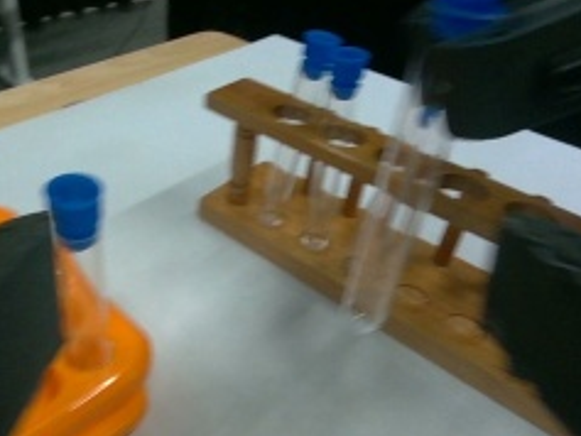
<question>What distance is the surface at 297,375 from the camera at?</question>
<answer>252 mm</answer>
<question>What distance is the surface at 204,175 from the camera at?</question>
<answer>371 mm</answer>
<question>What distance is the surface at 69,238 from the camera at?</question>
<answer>146 mm</answer>
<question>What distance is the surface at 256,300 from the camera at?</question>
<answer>285 mm</answer>
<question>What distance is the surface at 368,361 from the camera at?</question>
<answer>266 mm</answer>
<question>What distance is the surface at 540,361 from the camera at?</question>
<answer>79 mm</answer>
